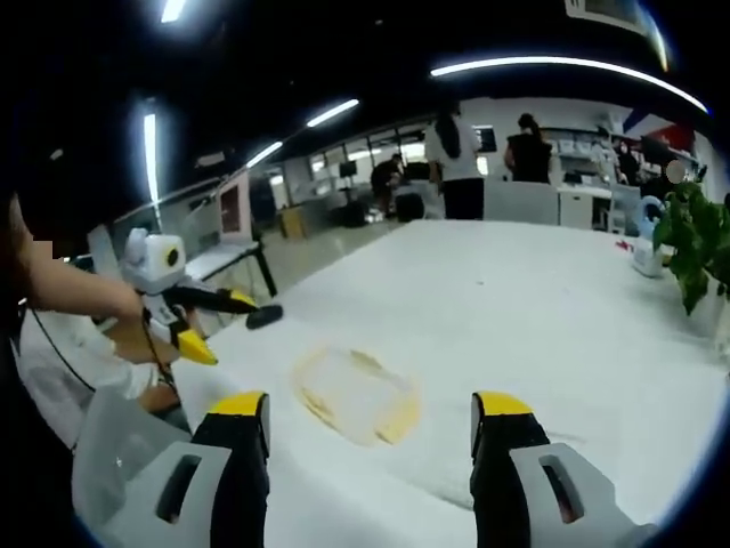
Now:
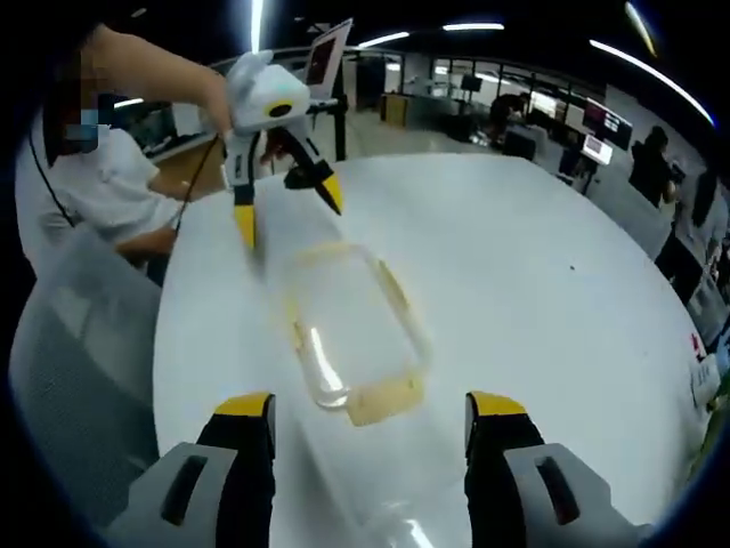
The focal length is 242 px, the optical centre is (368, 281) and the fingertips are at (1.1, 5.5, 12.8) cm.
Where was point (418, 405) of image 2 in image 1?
[418, 417]
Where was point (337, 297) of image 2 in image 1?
[333, 383]
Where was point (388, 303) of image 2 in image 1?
[365, 372]
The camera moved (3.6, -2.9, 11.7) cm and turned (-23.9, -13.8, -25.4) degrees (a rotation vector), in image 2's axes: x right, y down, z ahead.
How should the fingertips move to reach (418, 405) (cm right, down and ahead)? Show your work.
In image 1: (418, 417)
Lens distortion: too large to triangulate
Depth ≈ 17.7 cm
Right of the camera ≈ 4.0 cm
Down from the camera ≈ 10.2 cm
From the fingertips = (right, down, depth) - fingertips = (4.0, 10.2, 17.7) - (1.1, 5.5, 12.8) = (2.9, 4.7, 4.9) cm
Between the fingers? no
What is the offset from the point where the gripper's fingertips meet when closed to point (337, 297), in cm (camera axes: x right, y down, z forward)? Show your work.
In image 1: (333, 383)
Lens distortion: too large to triangulate
Depth ≈ 25.2 cm
Right of the camera = (x - centre x) × depth / focal length = (337 - 368) × 25.2 / 242 = -3.2 cm
Down from the camera = (y - centre y) × depth / focal length = (297 - 281) × 25.2 / 242 = 1.7 cm
From the fingertips = (right, down, depth) - fingertips = (-3.2, 1.7, 25.2) - (1.1, 5.5, 12.8) = (-4.3, -3.8, 12.4) cm
Between the fingers? no
